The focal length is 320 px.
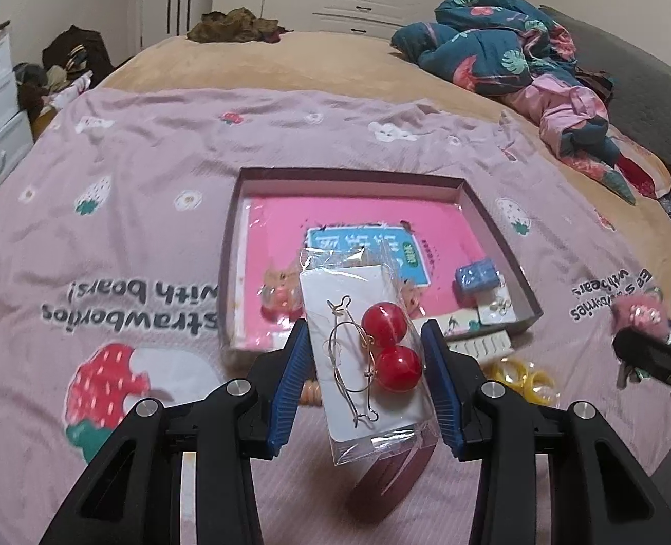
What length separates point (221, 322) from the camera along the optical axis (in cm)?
23.2

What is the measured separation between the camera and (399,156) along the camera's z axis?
46.7cm

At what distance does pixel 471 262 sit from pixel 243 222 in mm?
272

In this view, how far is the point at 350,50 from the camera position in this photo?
106.2 cm

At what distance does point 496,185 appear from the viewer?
18.23 inches

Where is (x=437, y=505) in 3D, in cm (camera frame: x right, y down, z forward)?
(7.1, 17.9, 18.3)

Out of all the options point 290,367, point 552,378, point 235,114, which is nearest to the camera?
point 290,367

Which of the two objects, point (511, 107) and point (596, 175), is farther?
point (511, 107)

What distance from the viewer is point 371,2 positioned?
180.9 cm

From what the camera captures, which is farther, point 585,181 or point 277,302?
point 585,181

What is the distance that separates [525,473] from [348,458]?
0.067 metres

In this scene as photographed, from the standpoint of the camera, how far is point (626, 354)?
0.332ft

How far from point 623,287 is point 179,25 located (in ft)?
11.681

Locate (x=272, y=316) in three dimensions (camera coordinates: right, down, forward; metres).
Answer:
(-0.057, 0.039, 0.280)

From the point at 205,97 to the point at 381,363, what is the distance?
62.8 cm

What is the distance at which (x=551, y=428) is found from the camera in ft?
0.191

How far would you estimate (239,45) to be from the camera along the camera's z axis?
94.2 centimetres

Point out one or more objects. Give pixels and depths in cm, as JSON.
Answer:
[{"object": "blue box", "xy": [478, 278], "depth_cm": 30.2}, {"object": "pink blanket", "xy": [134, 234], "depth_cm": 29.8}, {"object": "white comb clip", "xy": [483, 344], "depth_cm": 25.3}, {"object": "maroon clip", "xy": [391, 481], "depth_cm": 18.3}, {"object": "brown tray", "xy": [355, 177], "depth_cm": 38.6}]
